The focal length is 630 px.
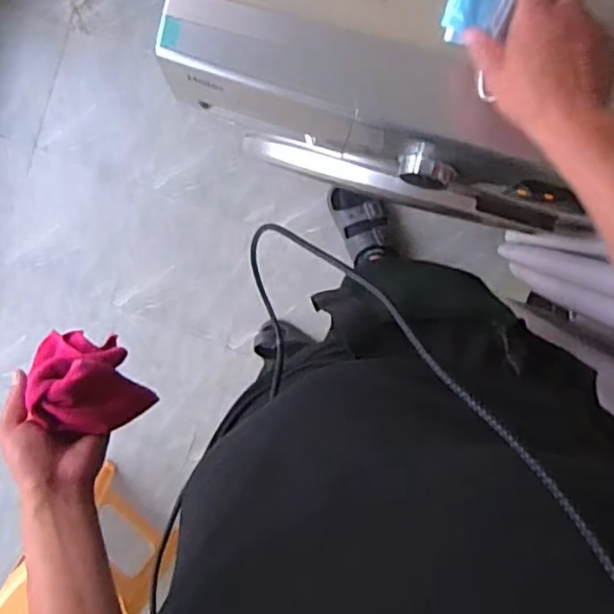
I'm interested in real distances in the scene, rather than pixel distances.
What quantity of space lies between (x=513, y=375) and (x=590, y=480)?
0.19 metres

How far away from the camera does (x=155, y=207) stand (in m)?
1.41

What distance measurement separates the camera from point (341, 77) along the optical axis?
60.0 centimetres

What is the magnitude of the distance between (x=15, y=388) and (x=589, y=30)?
576mm

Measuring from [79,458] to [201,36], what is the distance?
0.42 meters

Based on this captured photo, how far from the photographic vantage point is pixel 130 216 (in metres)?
1.41

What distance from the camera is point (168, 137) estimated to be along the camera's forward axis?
1372mm

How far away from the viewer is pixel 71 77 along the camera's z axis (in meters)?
1.40

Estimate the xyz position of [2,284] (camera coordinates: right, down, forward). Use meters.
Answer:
(-0.751, -0.060, 1.476)

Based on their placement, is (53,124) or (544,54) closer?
(544,54)

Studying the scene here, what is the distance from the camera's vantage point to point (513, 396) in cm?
42.4

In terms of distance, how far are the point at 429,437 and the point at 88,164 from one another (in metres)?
1.27

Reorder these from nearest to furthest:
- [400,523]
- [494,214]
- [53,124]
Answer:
[400,523], [494,214], [53,124]

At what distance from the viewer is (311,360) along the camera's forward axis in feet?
1.75

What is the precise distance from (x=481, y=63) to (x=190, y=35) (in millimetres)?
273

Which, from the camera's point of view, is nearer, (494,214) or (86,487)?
(86,487)

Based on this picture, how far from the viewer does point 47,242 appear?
1.44 m

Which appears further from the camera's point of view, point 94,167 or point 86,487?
point 94,167

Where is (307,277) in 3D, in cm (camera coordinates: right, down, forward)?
(-0.9, -7.6, 147.4)

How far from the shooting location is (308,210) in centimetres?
138.8

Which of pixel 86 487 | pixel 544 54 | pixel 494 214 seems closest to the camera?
pixel 544 54

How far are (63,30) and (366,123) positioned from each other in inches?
42.60

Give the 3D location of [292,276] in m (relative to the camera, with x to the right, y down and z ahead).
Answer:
(-0.043, -0.079, 1.475)
